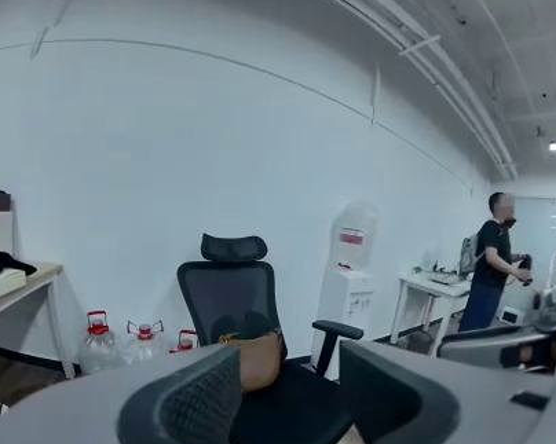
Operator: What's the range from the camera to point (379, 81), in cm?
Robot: Estimated at 162.1 centimeters.
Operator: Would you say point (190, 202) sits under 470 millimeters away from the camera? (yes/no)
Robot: No.
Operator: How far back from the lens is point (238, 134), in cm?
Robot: Its depth is about 122.6 centimeters.
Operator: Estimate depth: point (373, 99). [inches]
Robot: Around 64.5 inches.
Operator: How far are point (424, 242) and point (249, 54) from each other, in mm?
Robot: That's roughly 2430 millimeters.
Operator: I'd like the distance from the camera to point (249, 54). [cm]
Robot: Close to 120.8 centimeters.
